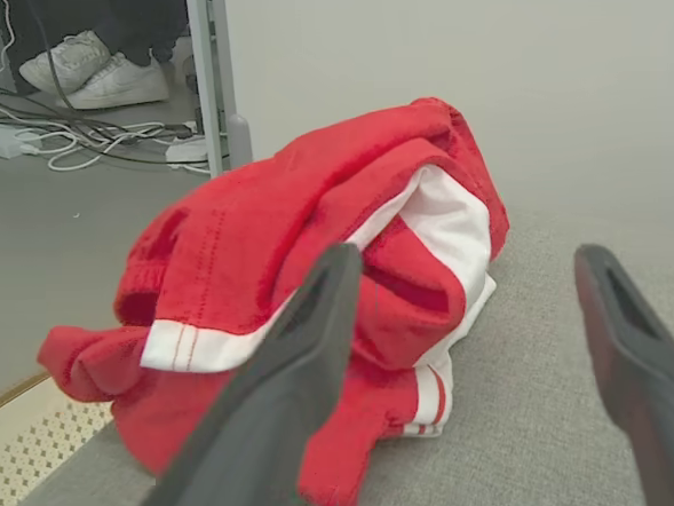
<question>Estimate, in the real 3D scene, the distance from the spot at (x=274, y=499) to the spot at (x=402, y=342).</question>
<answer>6.6 inches.</answer>
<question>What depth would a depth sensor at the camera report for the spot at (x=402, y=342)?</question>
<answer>9.2 inches.</answer>
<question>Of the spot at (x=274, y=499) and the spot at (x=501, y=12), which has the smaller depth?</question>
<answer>The spot at (x=274, y=499).</answer>
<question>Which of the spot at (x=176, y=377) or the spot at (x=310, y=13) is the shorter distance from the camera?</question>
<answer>The spot at (x=176, y=377).</answer>
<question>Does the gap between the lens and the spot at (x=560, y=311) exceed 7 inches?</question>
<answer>Yes.</answer>
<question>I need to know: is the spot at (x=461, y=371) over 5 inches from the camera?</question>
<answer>Yes.</answer>
